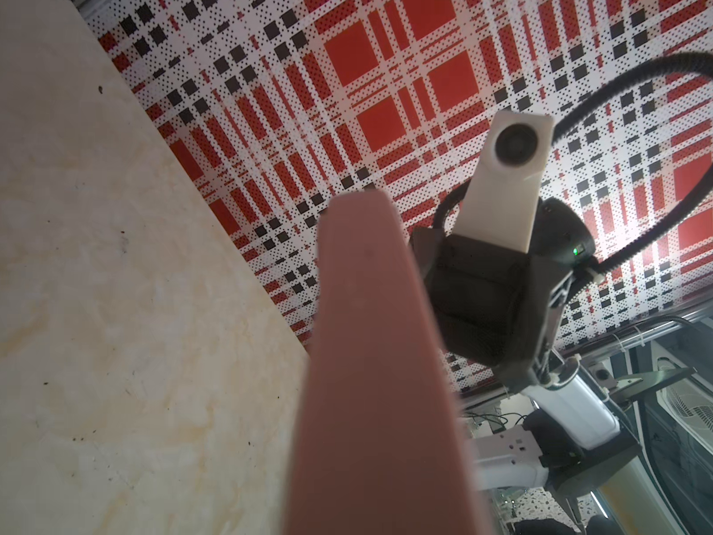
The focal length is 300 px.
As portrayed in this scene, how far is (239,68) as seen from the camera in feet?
1.699

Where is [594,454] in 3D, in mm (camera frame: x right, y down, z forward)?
(294, 216, 359)

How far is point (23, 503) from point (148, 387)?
110 mm

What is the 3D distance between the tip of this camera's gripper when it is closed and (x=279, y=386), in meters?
0.459

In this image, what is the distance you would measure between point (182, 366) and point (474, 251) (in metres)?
0.347

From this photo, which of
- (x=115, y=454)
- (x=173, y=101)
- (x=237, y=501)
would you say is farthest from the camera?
(x=173, y=101)

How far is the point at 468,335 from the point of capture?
18.2cm

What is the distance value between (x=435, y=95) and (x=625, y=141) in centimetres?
37.4

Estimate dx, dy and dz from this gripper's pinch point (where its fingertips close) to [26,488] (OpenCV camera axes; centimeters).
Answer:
(-22.4, 8.8, 11.9)

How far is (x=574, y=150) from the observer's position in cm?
55.0

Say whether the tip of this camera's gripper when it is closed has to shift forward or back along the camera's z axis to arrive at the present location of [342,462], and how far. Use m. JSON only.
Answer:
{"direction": "back", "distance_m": 0.053}

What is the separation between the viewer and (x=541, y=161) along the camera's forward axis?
0.168 m

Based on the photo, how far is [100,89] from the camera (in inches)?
16.51

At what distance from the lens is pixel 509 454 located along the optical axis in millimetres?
404

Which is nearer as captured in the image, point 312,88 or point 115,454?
point 115,454

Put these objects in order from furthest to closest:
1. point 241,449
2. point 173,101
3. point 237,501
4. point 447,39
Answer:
point 173,101 → point 447,39 → point 241,449 → point 237,501

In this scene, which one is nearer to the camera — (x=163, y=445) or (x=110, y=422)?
(x=110, y=422)

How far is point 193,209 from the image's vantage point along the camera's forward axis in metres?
0.495

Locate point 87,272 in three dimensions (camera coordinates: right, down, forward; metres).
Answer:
(-0.262, 0.004, 0.306)

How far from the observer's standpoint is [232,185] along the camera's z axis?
592 millimetres

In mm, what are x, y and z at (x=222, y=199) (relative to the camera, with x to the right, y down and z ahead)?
(-262, -124, 602)

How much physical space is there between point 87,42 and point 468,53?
56.8 cm

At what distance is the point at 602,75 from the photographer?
502 millimetres

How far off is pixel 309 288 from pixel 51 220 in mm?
429

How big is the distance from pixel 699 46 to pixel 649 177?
0.674ft

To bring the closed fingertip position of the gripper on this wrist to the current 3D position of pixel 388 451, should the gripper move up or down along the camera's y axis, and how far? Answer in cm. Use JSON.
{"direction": "up", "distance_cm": 2.7}
